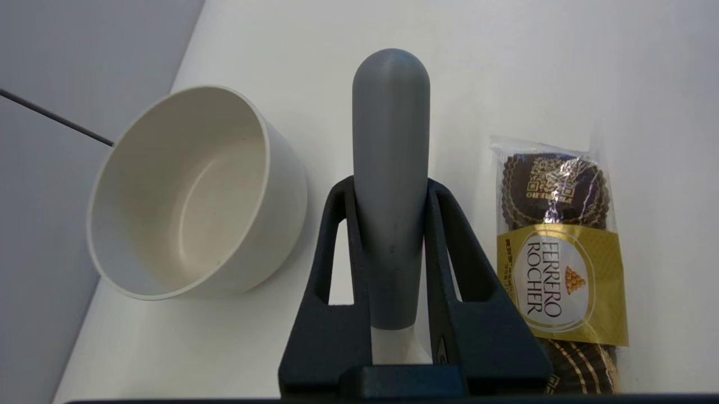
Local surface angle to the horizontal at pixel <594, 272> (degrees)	34
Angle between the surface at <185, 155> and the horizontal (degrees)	77
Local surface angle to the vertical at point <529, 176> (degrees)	68
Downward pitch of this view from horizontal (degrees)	62
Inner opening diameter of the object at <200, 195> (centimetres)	11
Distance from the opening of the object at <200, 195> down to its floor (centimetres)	5
